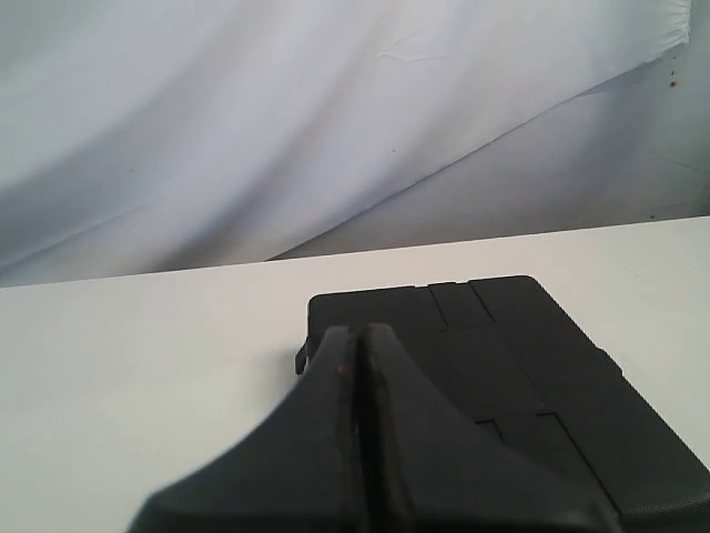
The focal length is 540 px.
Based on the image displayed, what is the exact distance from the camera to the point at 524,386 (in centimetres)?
35.3

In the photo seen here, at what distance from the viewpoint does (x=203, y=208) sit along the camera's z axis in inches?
34.79

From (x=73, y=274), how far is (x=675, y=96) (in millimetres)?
1058

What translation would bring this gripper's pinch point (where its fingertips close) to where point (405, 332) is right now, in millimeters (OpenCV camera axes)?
(39, 38, 300)

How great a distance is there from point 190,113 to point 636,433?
2.358 feet

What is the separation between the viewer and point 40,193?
0.84 m

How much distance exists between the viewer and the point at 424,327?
0.43 m

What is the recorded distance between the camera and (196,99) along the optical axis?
2.684ft

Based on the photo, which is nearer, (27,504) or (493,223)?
(27,504)

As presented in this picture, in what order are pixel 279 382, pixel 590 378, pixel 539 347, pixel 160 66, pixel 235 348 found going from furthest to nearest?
1. pixel 160 66
2. pixel 235 348
3. pixel 279 382
4. pixel 539 347
5. pixel 590 378

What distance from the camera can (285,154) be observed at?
0.87 m

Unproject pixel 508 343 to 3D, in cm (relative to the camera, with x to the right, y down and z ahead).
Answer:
(11.3, 7.4, 39.8)

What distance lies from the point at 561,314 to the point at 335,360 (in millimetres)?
377

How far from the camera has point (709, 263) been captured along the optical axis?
60.7 cm

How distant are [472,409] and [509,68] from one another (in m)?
0.69

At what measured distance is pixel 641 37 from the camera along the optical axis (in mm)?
883

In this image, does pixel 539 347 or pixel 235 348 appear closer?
pixel 539 347

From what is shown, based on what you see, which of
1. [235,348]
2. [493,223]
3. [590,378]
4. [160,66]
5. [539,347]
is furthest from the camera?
[493,223]

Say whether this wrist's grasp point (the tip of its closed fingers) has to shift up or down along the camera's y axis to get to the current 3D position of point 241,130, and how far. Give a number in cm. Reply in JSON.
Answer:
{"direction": "up", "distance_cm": 20.3}

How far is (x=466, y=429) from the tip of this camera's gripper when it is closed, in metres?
0.05

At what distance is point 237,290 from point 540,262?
1.153 feet

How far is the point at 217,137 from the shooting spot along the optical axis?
2.764 ft

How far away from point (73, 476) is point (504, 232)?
31.75 inches

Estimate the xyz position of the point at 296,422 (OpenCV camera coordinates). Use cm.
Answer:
(-0.8, 2.6, 7.8)

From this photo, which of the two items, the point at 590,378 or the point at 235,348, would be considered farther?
the point at 235,348

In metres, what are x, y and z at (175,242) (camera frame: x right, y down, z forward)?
(-0.292, 0.001, 0.902)

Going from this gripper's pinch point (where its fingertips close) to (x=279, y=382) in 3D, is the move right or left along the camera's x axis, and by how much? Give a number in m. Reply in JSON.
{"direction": "left", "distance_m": 0.065}
